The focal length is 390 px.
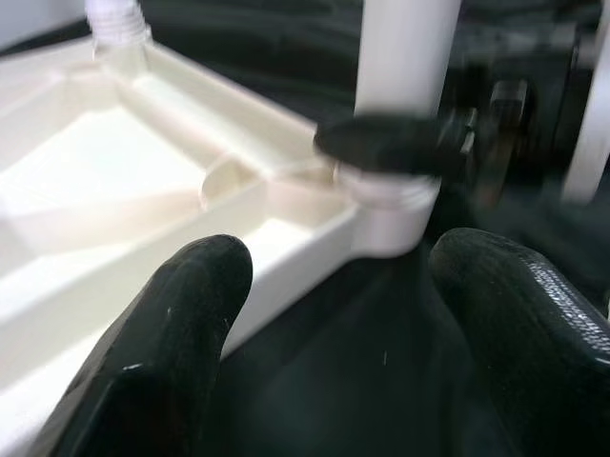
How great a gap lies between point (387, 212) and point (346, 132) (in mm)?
45

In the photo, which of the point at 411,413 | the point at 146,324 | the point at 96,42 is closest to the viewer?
the point at 146,324

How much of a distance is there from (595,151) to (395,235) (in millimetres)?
91

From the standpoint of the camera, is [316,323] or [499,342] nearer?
[499,342]

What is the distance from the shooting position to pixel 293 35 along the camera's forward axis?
1.311ft

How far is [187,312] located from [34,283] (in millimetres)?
158

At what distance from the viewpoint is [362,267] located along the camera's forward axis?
203mm

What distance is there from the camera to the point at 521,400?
0.066 meters

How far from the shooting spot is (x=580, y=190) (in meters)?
0.137

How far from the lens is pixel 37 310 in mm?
152

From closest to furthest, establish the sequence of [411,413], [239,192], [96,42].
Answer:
[411,413] → [239,192] → [96,42]

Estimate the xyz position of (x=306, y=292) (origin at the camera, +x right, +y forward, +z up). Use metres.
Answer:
(-0.002, 0.195, -0.031)

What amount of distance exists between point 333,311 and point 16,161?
0.719ft

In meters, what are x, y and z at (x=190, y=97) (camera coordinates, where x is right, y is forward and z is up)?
(-0.089, 0.289, 0.098)

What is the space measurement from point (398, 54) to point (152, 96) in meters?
0.204

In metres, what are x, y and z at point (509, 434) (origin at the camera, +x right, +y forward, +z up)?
(0.034, 0.068, -0.035)

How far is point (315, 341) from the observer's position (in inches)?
6.85

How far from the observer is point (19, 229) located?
0.199 metres

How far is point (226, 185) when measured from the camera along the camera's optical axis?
220 mm

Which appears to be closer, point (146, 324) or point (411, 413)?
point (146, 324)

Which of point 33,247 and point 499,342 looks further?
point 33,247

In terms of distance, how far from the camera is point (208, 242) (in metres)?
0.090
